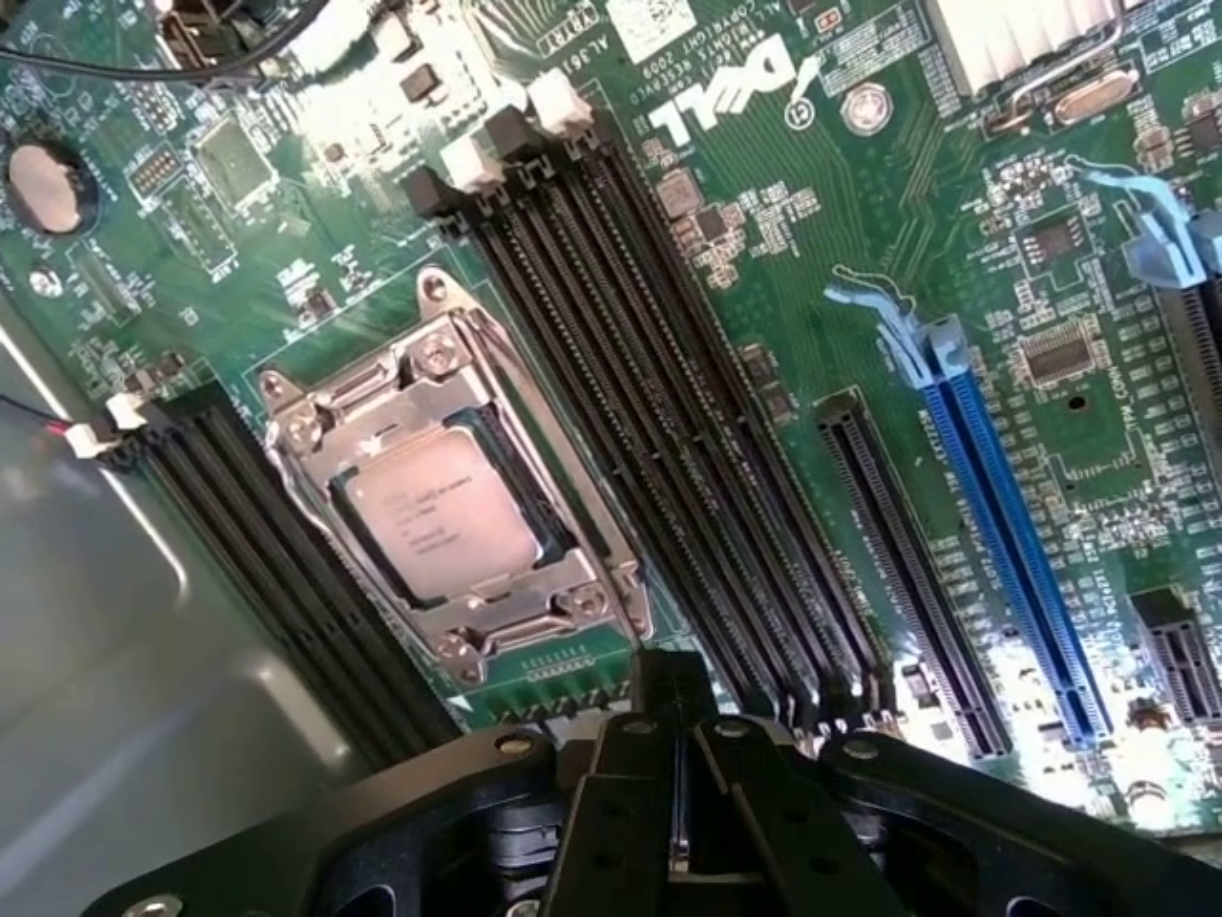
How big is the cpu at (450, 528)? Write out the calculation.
Actual span ≈ 4.1 cm
Edges: (395, 444), (485, 582)
Span in the image = √((485 - 395)² + (582 - 444)²) = 165 px
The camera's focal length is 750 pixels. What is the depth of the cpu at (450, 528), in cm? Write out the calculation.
Depth = focal length × actual span / span in the image = 750 × 4.1 / 165 = 18.6 cm
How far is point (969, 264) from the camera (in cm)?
13.6
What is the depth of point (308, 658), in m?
0.229
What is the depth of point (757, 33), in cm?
13.0
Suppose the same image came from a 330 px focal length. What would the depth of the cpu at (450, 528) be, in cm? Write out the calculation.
Depth = focal length × actual span / span in the image = 330 × 4.1 / 165 = 8.2 cm
